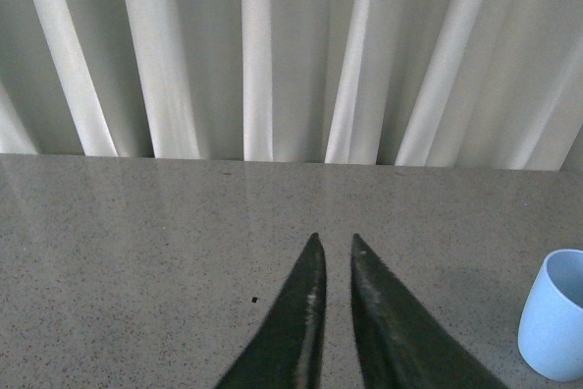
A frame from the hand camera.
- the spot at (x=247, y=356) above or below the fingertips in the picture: Below
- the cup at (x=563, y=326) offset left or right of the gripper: Right 20.9 cm
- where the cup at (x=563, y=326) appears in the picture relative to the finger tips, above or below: Below
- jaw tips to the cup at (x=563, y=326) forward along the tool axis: 12.8 cm
